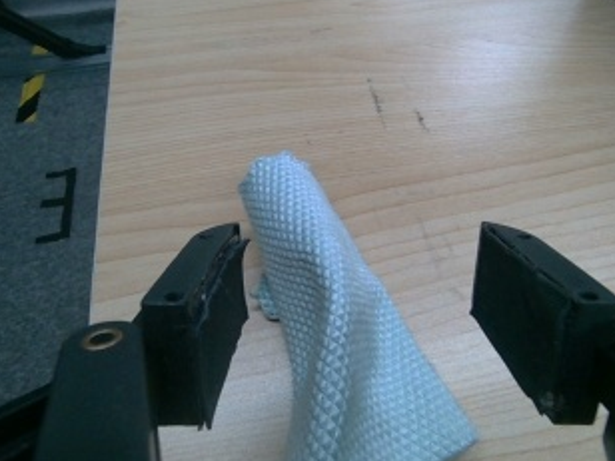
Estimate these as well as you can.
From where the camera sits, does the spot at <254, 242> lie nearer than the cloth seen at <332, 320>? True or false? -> False
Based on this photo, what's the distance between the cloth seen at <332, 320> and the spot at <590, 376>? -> Approx. 9 centimeters
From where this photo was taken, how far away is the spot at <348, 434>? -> Approx. 14 centimeters
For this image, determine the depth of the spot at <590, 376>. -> Approx. 7 centimeters
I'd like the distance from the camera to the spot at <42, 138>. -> Approx. 107 centimeters
